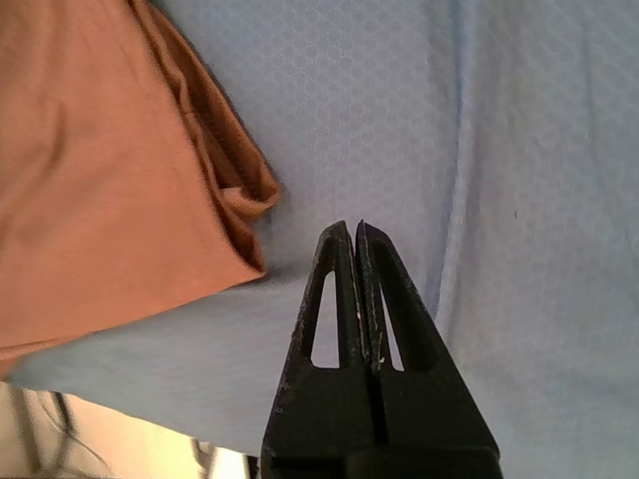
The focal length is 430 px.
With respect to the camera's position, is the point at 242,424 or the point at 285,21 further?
the point at 242,424

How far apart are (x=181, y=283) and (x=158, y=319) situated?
8.3 centimetres

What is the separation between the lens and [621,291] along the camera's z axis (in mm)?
212

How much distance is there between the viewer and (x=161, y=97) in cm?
23.1

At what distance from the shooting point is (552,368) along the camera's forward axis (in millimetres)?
232

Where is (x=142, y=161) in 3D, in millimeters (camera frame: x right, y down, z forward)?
(-102, -45, 244)

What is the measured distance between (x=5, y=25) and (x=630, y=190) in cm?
35.1

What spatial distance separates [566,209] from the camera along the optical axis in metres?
0.209

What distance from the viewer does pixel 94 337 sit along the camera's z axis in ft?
1.104

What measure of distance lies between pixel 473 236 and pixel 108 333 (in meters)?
0.278

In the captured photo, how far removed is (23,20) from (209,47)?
0.372 feet

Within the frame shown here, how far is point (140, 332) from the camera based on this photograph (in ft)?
1.054

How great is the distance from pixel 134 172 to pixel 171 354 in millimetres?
145

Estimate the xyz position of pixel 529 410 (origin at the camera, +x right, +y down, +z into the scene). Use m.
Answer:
(0.117, 0.096, 0.238)

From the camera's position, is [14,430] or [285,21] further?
[14,430]

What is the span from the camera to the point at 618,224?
0.205 meters

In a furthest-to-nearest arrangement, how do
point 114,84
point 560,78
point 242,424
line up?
point 242,424 > point 114,84 > point 560,78

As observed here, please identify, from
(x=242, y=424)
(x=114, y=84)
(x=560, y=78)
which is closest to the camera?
(x=560, y=78)

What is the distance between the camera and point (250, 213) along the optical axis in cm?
23.8

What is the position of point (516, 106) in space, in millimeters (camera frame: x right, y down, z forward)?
(91, -62, 199)

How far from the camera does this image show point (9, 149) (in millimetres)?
286

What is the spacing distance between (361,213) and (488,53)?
0.330 ft

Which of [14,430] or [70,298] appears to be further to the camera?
[14,430]
